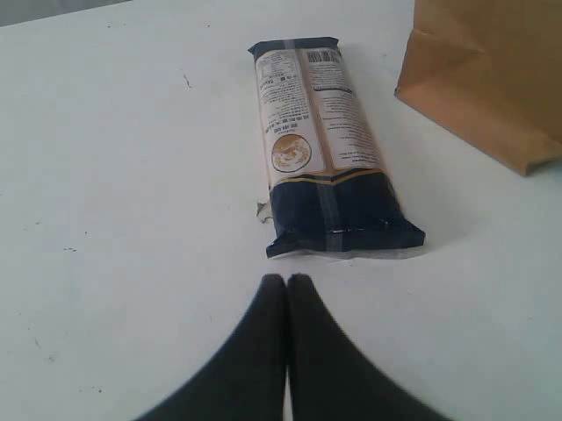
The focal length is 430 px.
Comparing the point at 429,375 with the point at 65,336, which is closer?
the point at 429,375

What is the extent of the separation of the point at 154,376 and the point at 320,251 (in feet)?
0.396

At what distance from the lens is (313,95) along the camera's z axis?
37.6cm

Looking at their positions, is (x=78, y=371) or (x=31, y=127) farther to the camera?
(x=31, y=127)

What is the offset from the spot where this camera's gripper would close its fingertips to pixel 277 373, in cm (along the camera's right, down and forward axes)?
(-0.2, -0.1, -4.6)

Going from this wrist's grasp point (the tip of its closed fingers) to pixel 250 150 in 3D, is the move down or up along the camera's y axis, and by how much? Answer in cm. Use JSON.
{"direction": "up", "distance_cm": 6.7}

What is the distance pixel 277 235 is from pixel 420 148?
0.159 meters

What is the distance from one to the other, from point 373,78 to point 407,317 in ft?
0.882

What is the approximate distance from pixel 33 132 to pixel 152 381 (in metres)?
0.286

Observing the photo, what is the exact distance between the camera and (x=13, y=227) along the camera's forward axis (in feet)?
1.067

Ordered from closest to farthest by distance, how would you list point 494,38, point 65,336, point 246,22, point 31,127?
point 65,336 < point 494,38 < point 31,127 < point 246,22

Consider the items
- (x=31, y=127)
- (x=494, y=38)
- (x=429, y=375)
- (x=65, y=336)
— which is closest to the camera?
(x=429, y=375)

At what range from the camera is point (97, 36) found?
0.545 meters

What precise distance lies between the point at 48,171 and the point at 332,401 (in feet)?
1.215

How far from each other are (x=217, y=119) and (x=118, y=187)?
0.112 meters

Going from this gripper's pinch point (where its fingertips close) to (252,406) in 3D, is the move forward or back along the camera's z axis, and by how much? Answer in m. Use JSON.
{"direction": "back", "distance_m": 0.058}

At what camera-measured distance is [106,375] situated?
0.239 m

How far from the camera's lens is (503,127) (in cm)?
34.0

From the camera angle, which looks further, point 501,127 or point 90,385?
point 501,127

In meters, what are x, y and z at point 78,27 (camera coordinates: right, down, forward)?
(-0.261, -0.213, 0.567)

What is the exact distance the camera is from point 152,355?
24.6 cm

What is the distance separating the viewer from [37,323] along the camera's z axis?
0.266m

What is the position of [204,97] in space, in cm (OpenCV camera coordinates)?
(-7.6, -9.4, 43.5)

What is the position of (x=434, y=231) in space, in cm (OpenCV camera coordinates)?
(10.6, 2.8, 29.9)

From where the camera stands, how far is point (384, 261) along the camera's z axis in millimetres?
283

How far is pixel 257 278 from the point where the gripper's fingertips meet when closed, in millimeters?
162

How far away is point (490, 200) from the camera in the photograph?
12.47 inches
